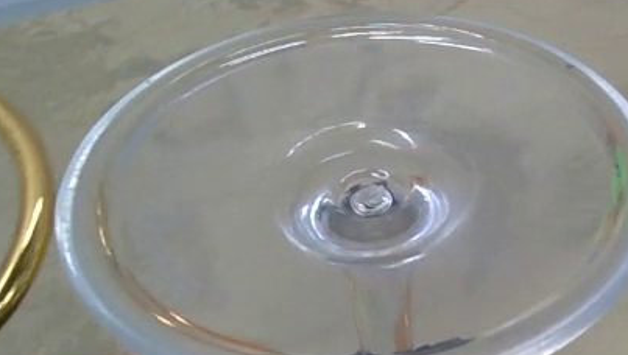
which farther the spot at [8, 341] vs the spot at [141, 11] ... the spot at [141, 11]
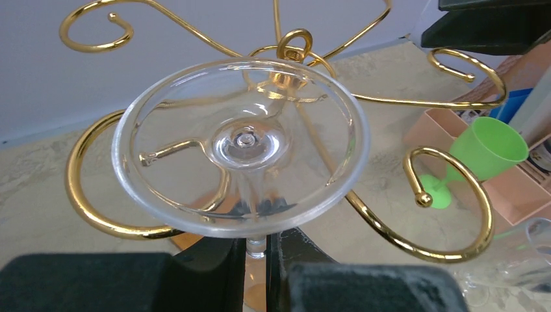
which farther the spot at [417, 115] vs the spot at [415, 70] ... the spot at [415, 70]
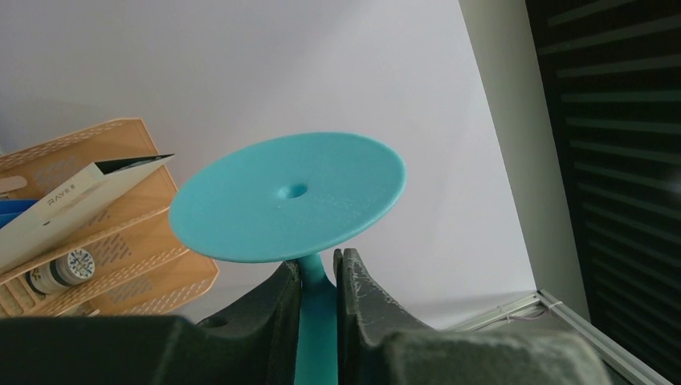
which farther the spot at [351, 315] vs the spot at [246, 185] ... the spot at [246, 185]
